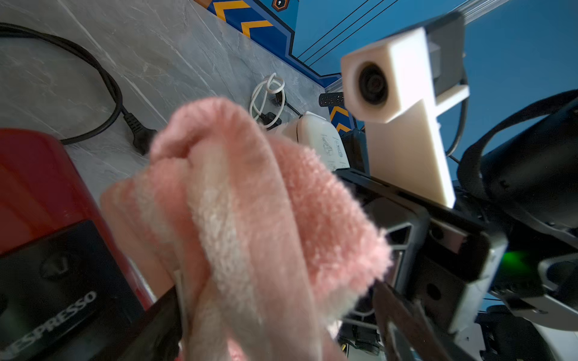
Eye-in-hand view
Query: Any idea how far the spot at pixel (x=220, y=70) is from the spot at pixel (x=51, y=90) in m?
Result: 0.288
Query: depth from camera for the spot at pixel (x=60, y=22)
(Unit: m)
Result: 0.275
Query: How far into the scene is the spot at pixel (x=414, y=105), counting from the camera in m?
Result: 0.093
Query: How far does the camera sit from the spot at pixel (x=220, y=70) in m?
Result: 0.466
Query: How far into the scene is the spot at pixel (x=517, y=99), counting from the camera in m?
Result: 0.558
